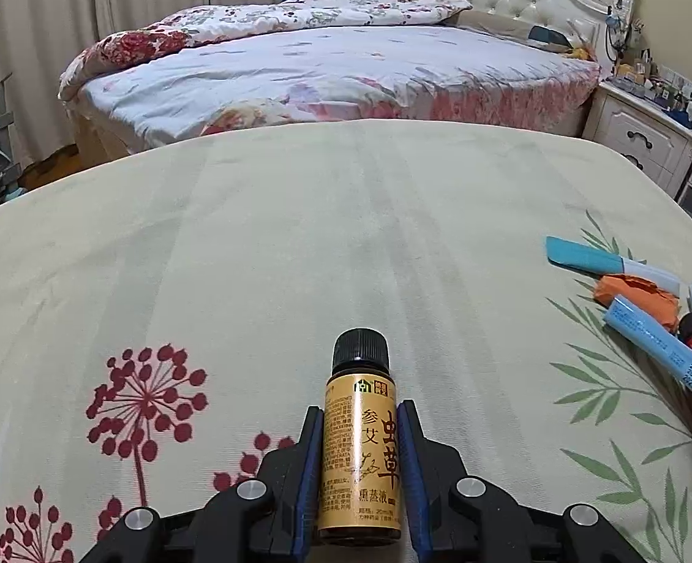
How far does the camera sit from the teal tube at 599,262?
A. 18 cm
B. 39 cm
A. 18 cm
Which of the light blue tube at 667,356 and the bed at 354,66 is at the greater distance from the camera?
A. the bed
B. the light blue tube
A. the bed
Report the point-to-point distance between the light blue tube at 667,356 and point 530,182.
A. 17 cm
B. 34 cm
A. 17 cm
